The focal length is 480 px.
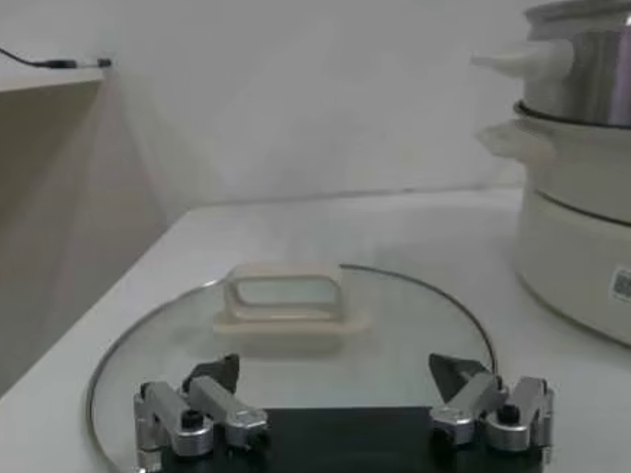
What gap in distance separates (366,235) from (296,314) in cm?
24.2

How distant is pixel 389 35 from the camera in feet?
2.06

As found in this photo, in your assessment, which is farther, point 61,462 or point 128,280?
point 128,280

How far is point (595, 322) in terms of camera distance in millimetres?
323

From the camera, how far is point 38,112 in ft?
2.26

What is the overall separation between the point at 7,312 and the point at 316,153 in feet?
1.98

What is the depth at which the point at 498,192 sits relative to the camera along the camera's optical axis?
65.8cm

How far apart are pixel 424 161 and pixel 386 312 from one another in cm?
35.4

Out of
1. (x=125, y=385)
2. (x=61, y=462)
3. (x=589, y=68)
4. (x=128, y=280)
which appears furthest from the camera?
(x=128, y=280)

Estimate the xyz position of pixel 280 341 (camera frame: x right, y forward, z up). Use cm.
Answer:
(-2.6, 35.7, -7.9)

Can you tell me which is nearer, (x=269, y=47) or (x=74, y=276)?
(x=269, y=47)

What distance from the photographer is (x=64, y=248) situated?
76.1 cm

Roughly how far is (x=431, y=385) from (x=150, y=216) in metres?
0.56

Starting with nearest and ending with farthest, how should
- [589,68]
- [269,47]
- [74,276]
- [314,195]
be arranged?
[589,68]
[269,47]
[314,195]
[74,276]

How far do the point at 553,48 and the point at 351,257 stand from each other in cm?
26.5

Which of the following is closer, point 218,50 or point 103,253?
point 218,50

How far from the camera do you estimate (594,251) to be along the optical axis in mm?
314

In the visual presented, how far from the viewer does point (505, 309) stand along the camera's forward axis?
377mm

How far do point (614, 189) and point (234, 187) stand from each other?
0.52 metres

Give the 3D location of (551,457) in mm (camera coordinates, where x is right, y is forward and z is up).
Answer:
(121, 240, -113)

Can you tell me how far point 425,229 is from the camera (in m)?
0.55

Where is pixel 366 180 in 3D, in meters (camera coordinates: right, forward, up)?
(0.073, 0.694, 0.080)

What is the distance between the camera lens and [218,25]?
0.64m
